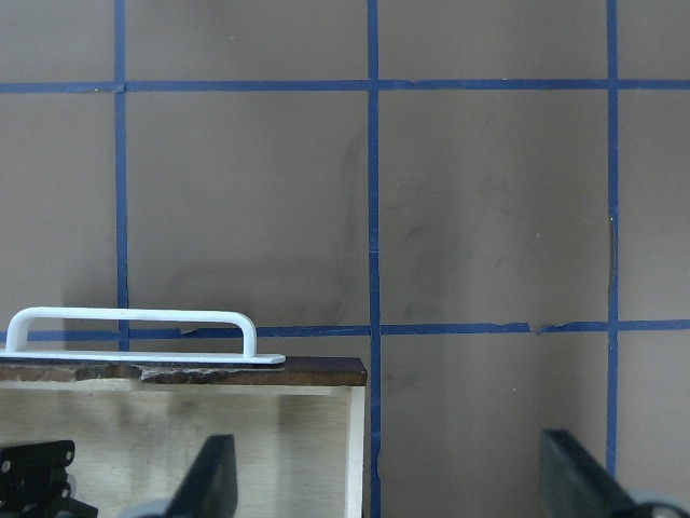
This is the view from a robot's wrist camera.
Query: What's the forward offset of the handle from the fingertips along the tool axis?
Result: 17.7 centimeters
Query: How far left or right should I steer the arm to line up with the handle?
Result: left: 23.5 centimeters
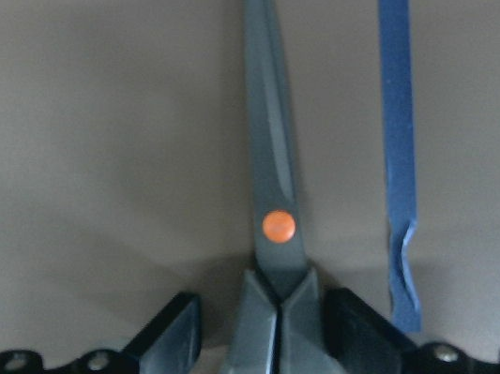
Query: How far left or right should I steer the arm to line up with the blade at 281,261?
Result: right: 0.5 centimeters
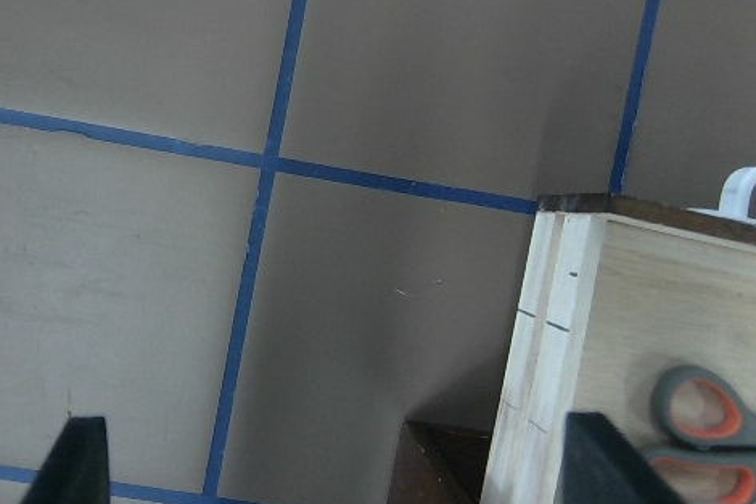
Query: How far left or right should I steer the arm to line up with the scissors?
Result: right: 23.0 centimeters
